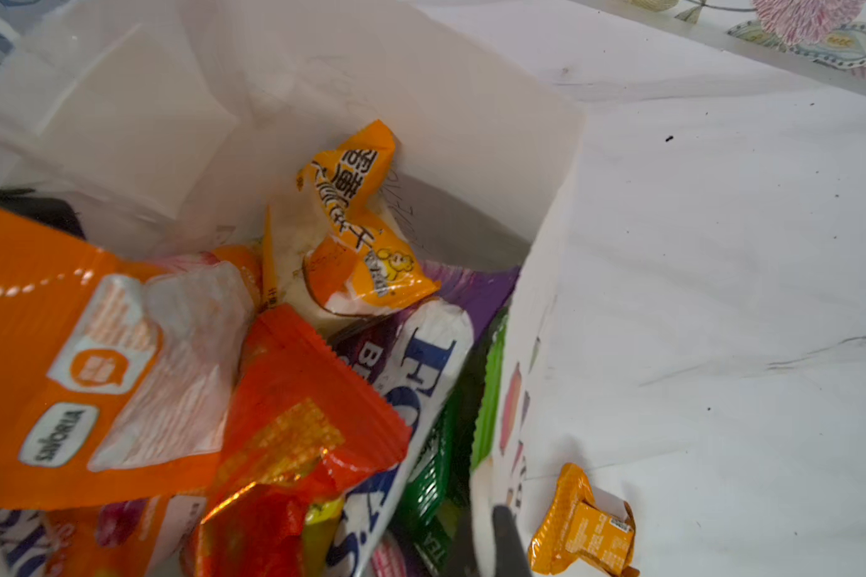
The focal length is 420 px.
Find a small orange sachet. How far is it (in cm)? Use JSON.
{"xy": [587, 533], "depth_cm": 29.2}
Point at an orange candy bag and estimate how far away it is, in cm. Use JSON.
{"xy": [315, 431], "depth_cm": 10.9}
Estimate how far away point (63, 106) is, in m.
0.11
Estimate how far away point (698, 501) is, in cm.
31.2
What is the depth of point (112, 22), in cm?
11.1
